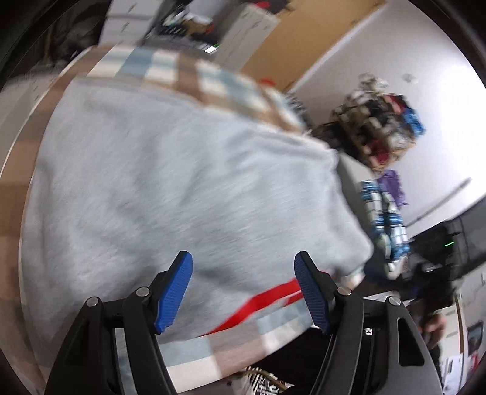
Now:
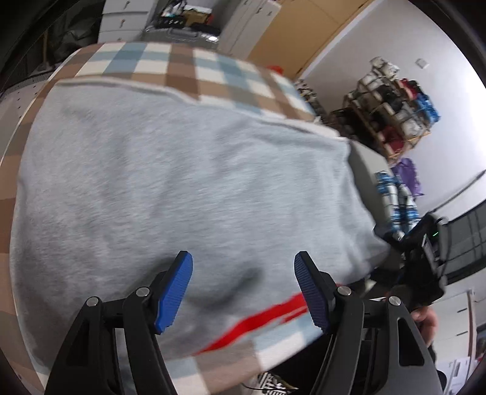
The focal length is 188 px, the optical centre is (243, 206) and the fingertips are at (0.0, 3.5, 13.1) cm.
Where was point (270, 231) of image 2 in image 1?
[271, 228]
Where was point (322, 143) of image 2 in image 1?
[312, 154]
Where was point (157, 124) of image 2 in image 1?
[172, 128]
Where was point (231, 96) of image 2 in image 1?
[234, 107]
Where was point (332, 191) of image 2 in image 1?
[321, 197]
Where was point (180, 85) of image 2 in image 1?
[189, 93]
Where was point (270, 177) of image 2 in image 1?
[270, 181]
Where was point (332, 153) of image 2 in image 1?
[321, 163]
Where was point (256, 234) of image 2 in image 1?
[259, 230]
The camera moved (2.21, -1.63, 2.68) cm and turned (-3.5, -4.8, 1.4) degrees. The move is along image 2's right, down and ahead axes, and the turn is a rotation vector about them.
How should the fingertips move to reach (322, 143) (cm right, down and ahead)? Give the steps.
Match in image 1: (312, 154)
Lens distortion: too large to triangulate
Depth ≈ 24.4 cm
Right of the camera ≈ 11.4 cm
Down from the camera ≈ -9.1 cm
From the fingertips = (right, down, depth) − fingertips = (11.4, -9.1, 24.4) − (0.0, 3.5, 13.1) = (11.4, -12.6, 11.3) cm
Between the fingers? no
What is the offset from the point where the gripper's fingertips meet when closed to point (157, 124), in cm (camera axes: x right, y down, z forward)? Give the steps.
Match in image 1: (172, 128)
Lens distortion: too large to triangulate
Depth ≈ 13.2 cm
Right of the camera ≈ -7.1 cm
Down from the camera ≈ -6.8 cm
From the fingertips = (right, down, depth) − fingertips = (-7.1, -6.8, 13.2) − (0.0, 3.5, 13.1) = (-7.1, -10.3, 0.1) cm
Between the fingers? no
